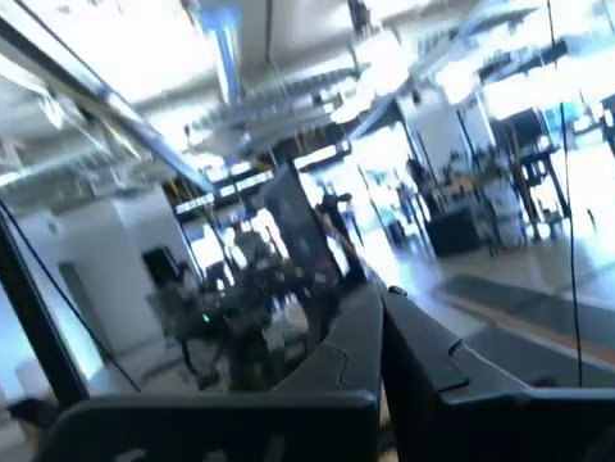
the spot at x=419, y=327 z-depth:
3.1 in
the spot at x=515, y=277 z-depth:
149.1 in
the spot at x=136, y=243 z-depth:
211.0 in
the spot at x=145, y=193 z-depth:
215.3 in
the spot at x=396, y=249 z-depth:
223.9 in
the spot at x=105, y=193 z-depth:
211.5 in
